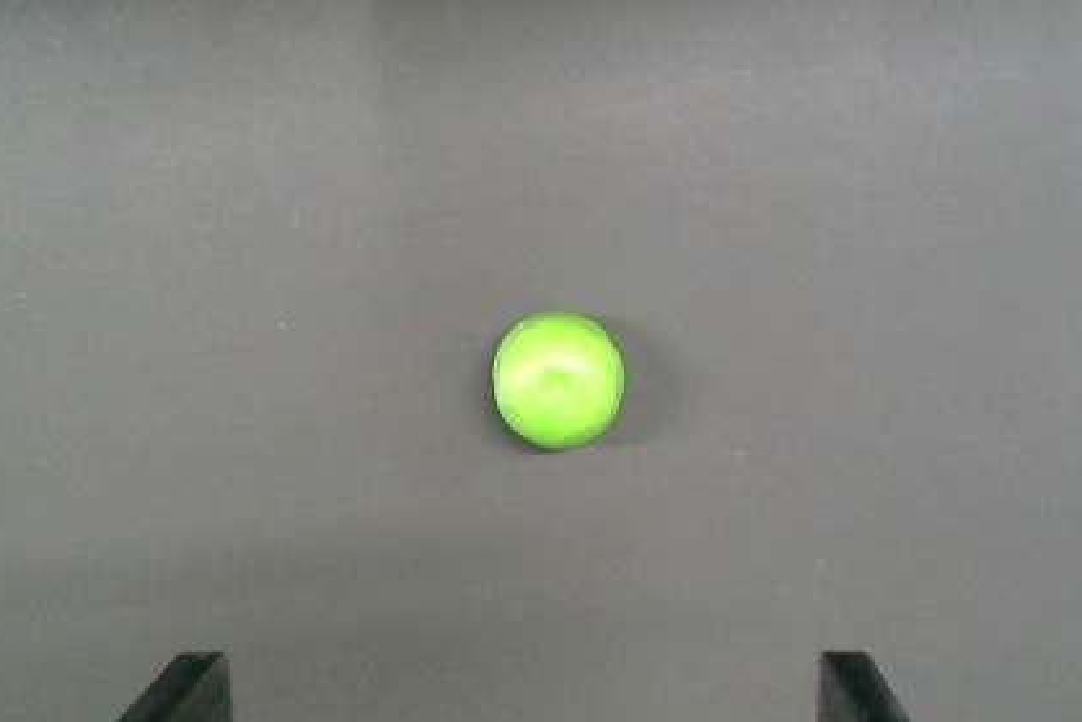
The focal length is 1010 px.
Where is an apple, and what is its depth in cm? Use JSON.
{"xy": [560, 379], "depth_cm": 54.7}
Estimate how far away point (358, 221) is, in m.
0.615
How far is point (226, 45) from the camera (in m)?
0.605
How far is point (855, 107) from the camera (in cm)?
60.2
